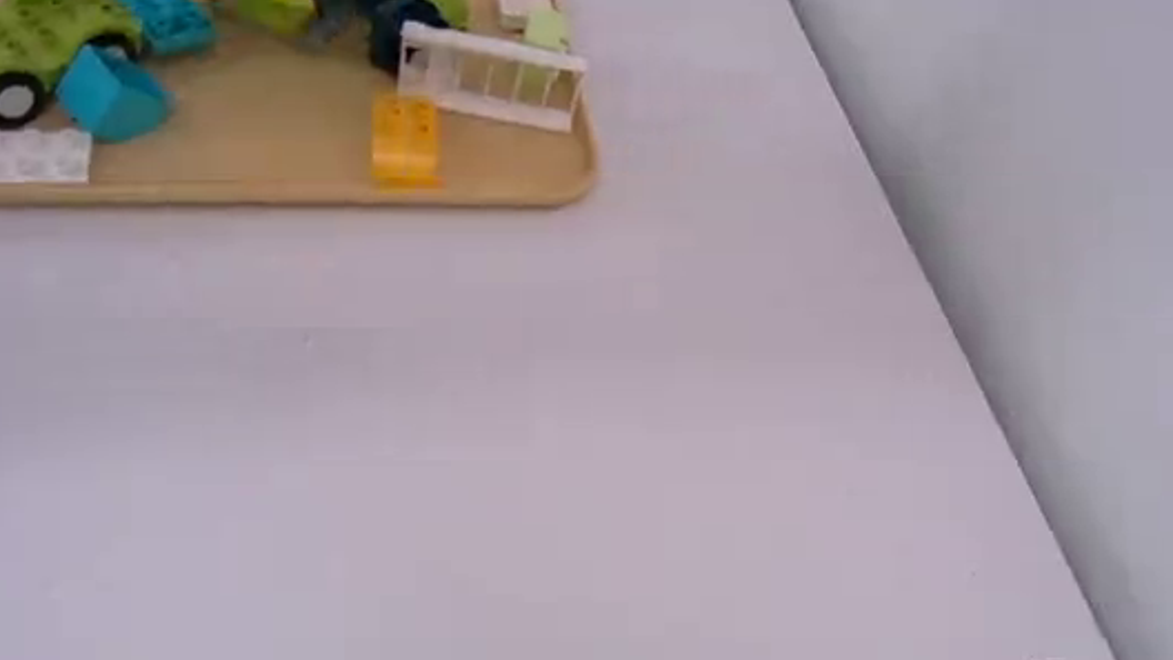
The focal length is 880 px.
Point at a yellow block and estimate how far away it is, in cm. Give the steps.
Location: (403, 121)
Endpoints: (372, 140), (436, 140)
Size in pixels = 436 − 372 = 64 px
True size ≈ 3.1 cm
Depth = focal length × true size / size in pixels = 880 × 3.1 / 64 = 42.6 cm
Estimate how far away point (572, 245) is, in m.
0.452
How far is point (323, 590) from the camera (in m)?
0.336
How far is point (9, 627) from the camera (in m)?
0.305
